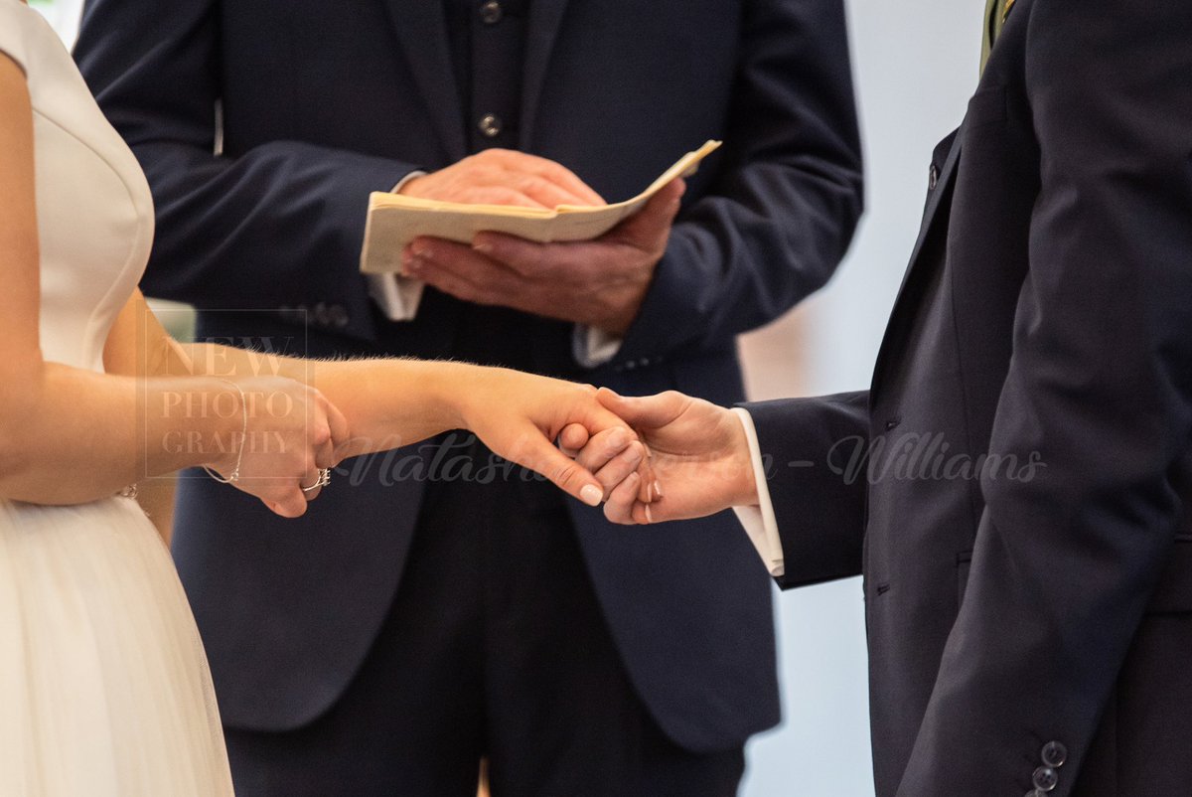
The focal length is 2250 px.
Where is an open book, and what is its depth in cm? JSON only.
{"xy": [511, 220], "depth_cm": 155.2}
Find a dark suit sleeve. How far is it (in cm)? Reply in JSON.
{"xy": [816, 481], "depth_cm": 153.9}
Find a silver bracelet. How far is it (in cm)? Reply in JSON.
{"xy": [242, 438], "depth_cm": 136.6}
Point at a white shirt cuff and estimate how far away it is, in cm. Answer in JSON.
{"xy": [763, 509], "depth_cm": 153.5}
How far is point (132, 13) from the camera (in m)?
1.696
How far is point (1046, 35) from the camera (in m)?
1.237
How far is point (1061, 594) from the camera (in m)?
1.230
